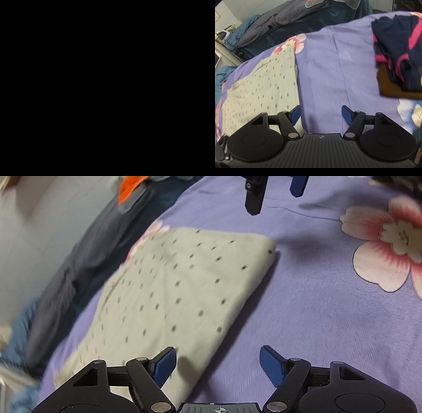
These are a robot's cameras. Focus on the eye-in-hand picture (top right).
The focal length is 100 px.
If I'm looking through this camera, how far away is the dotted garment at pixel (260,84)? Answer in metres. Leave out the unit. 0.273
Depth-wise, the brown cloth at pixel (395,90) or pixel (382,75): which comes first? brown cloth at pixel (395,90)
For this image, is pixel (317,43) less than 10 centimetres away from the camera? No.
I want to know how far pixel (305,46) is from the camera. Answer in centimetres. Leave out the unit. 28.9
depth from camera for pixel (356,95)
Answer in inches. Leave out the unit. 7.1
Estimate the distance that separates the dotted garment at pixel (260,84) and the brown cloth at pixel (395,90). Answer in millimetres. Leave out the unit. 363
